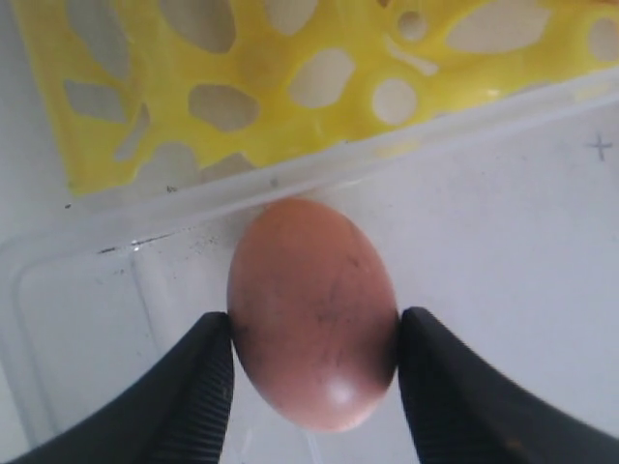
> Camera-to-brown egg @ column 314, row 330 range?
0.106 meters
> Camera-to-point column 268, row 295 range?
0.110 meters
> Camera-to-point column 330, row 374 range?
0.106 meters
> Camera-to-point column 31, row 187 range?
0.143 meters
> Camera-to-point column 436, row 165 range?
0.150 meters
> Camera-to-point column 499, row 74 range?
0.124 meters
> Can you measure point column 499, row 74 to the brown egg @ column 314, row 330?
0.080 meters
